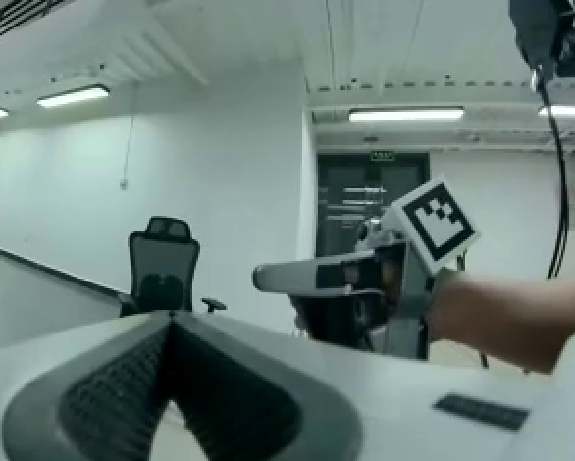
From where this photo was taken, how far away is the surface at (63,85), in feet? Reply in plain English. 9.1 feet.
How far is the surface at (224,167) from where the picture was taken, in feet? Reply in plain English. It's about 9.0 feet away.
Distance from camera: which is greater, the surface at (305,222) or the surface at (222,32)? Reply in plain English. The surface at (305,222), by depth.
